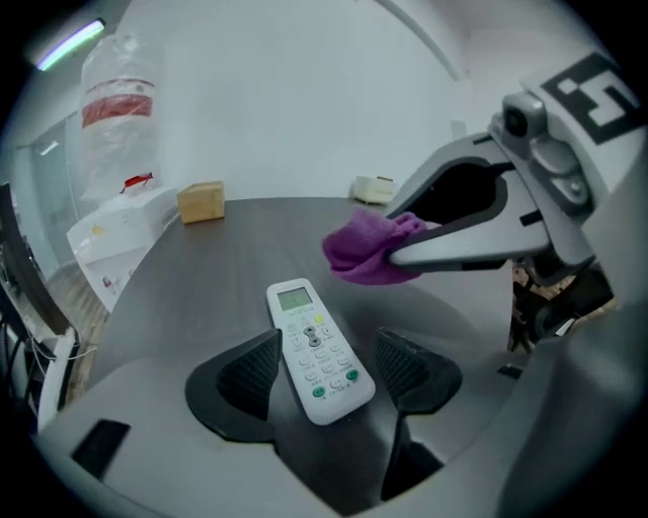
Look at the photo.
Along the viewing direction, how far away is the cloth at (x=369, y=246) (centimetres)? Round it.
~11 cm
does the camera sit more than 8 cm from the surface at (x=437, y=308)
yes
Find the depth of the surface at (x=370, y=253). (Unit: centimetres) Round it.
~11 cm
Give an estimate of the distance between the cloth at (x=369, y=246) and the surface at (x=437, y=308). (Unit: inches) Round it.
~6 in
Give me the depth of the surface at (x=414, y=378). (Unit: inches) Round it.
~2 in
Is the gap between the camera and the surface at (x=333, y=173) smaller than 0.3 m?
no
